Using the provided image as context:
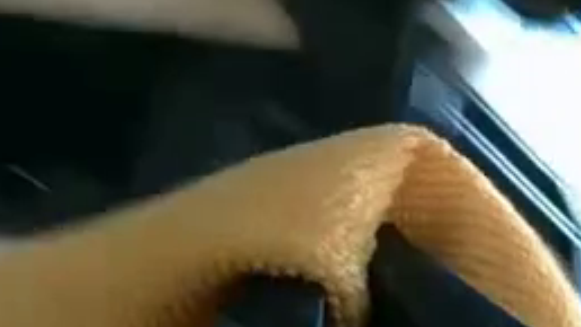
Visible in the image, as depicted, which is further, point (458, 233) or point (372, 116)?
point (372, 116)

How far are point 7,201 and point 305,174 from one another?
28.6 cm

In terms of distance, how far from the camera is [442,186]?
0.103m

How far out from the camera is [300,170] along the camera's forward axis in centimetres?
9.8

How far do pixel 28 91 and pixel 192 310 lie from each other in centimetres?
31.9

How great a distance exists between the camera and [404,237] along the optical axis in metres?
0.101

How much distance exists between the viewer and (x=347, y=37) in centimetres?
20.1

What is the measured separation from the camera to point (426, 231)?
0.337ft

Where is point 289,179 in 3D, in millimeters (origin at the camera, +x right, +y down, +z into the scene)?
(0, 2, 97)

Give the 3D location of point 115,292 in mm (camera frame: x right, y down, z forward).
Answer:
(-23, 17, 97)

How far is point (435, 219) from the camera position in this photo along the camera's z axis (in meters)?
0.103

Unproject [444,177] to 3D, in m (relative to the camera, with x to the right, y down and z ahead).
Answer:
(0.022, 0.002, 0.103)

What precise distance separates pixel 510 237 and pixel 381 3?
0.112 m

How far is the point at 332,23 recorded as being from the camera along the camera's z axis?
0.666 feet

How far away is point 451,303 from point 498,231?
0.089ft

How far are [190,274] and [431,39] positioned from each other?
128mm

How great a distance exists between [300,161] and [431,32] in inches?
4.37

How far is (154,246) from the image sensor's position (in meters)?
0.098

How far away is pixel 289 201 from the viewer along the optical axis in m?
0.092

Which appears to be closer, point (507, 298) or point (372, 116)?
point (507, 298)
